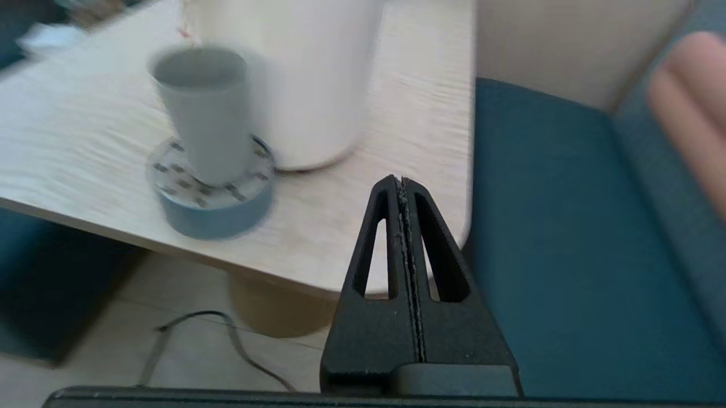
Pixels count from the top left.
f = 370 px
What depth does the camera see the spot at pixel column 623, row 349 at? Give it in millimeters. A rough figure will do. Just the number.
685

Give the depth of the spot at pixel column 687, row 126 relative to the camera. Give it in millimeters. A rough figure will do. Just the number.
906

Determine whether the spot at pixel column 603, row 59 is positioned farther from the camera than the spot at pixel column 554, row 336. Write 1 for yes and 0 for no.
1

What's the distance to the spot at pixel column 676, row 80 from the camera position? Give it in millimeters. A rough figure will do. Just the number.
967

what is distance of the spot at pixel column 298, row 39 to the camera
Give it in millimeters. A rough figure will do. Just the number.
320

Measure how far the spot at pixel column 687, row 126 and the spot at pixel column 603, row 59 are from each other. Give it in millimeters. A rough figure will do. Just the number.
406

